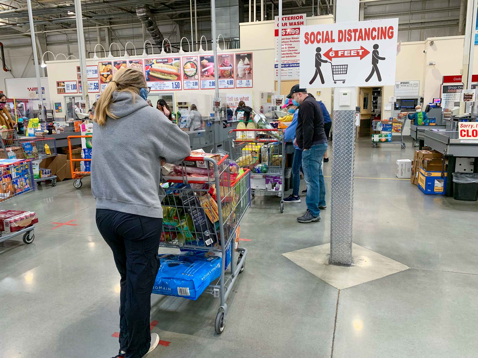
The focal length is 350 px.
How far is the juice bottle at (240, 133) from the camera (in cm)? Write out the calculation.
Edges: (241, 121), (240, 140)
True span ≈ 29.3 cm
Apparent span = √((241 - 240)² + (140 - 121)²) = 19 px
Depth = focal length · true span / apparent span = 350 · 29.3 / 19 = 539.7 cm
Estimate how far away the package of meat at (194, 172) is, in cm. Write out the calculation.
Edges: (173, 169), (214, 173)
True span ≈ 24.8 cm
Apparent span = √((214 - 173)² + (173 - 169)²) = 41 px
Depth = focal length · true span / apparent span = 350 · 24.8 / 41 = 211.7 cm
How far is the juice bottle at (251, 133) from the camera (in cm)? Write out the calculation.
Edges: (250, 121), (250, 139)
True span ≈ 27.3 cm
Apparent span = 139 - 121 = 18 px
Depth = focal length · true span / apparent span = 350 · 27.3 / 18 = 530.8 cm
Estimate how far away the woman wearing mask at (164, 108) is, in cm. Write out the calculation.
Edges: (158, 99), (171, 120)
True span ≈ 42.6 cm
Apparent span = √((171 - 158)² + (120 - 99)²) = 25 px
Depth = focal length · true span / apparent span = 350 · 42.6 / 25 = 596.4 cm
